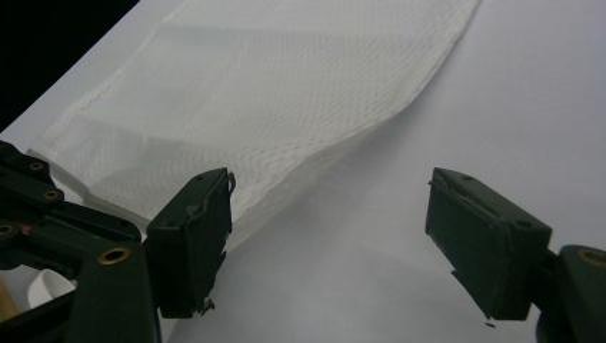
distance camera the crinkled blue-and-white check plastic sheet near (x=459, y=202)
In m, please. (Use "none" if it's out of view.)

none

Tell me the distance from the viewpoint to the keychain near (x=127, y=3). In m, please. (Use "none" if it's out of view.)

none

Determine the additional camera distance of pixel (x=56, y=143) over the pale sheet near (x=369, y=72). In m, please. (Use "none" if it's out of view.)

My estimate is 0.12 m.

